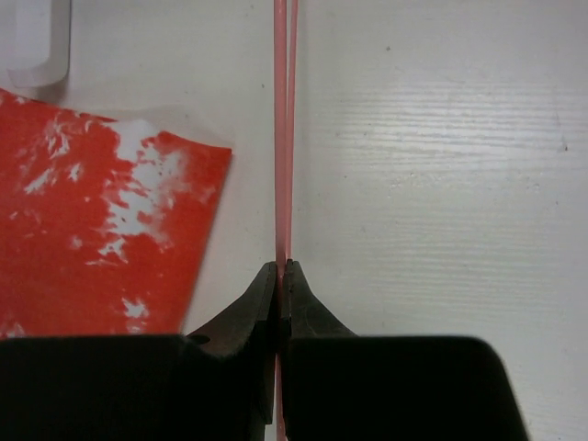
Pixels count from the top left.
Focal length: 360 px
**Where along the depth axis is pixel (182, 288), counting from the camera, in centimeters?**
~24.4 cm

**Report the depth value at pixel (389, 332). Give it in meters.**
~0.234 m

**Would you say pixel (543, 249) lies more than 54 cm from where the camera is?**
no

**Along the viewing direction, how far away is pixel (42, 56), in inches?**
~10.6 in

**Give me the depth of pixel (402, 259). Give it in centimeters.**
~23.4 cm

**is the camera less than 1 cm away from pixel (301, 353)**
no

